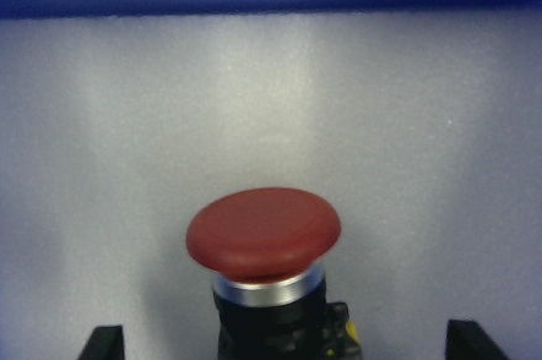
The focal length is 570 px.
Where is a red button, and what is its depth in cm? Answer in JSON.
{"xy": [263, 235], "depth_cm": 13.8}
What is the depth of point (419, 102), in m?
0.157
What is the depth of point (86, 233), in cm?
16.6
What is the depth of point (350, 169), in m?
0.162
